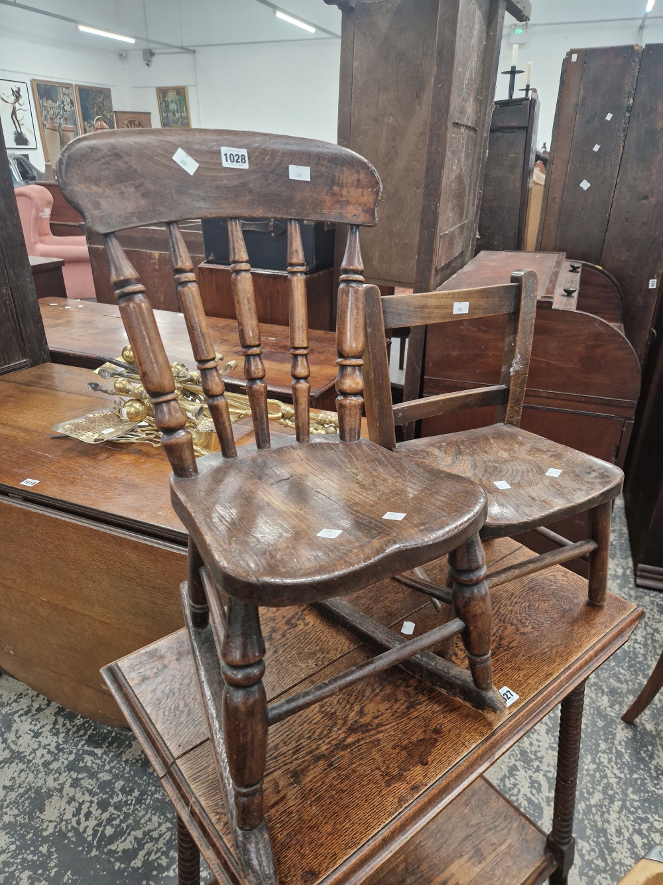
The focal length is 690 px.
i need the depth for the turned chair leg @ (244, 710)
Approximately 63.3 cm

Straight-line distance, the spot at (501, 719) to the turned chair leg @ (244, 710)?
Approximately 32.6 cm

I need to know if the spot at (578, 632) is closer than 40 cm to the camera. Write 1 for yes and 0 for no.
0

